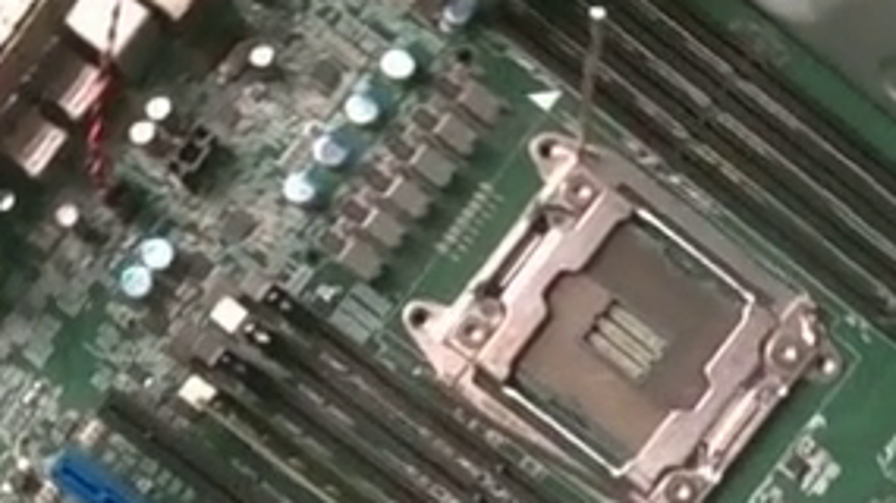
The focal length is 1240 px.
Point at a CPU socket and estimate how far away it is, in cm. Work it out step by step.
Pixel: (614, 334)
Edge pixels: (501, 247), (754, 433)
Size in the image = √((754 − 501)² + (433 − 247)²) = 314 px
True size ≈ 8.4 cm
Depth = focal length × true size ÷ size in the image = 1240 × 8.4 ÷ 314 = 33.2 cm
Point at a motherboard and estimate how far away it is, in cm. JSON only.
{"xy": [454, 381], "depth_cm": 33.1}
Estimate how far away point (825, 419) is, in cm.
33.6
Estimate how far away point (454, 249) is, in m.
0.331
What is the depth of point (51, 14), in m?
0.297
